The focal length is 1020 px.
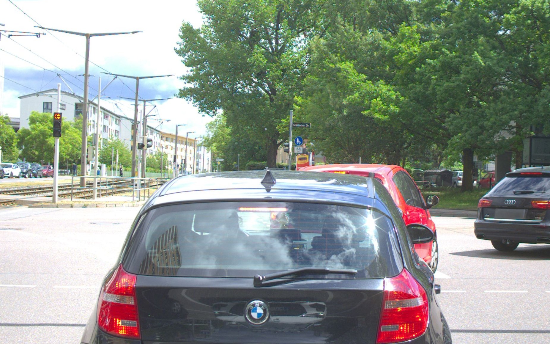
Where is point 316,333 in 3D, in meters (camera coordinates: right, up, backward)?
(0.17, -0.65, -4.11)

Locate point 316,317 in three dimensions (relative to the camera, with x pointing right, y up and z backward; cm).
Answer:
(17, -58, -411)

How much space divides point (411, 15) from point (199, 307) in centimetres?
4811

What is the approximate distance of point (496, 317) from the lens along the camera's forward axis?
988 cm

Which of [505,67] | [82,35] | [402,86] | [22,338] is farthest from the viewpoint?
[82,35]

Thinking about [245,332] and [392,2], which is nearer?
[245,332]

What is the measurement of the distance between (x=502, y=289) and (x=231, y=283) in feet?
27.7

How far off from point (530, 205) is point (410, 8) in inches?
1553

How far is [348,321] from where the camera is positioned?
4096mm

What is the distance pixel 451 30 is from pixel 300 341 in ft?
140

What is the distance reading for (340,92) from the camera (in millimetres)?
49017

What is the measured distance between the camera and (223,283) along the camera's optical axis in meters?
4.18

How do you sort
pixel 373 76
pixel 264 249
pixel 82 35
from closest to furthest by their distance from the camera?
1. pixel 264 249
2. pixel 373 76
3. pixel 82 35

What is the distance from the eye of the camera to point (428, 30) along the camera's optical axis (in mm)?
47209

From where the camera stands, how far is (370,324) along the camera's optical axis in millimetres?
4270

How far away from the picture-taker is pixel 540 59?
127 feet

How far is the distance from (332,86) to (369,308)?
158 ft

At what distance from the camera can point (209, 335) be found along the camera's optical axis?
13.7 feet

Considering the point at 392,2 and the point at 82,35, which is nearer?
the point at 392,2

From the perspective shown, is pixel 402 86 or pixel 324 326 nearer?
pixel 324 326

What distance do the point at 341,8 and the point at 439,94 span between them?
37.4 meters

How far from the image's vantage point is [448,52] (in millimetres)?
44509

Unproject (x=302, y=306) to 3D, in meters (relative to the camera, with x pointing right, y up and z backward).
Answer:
(0.11, -0.53, -4.08)
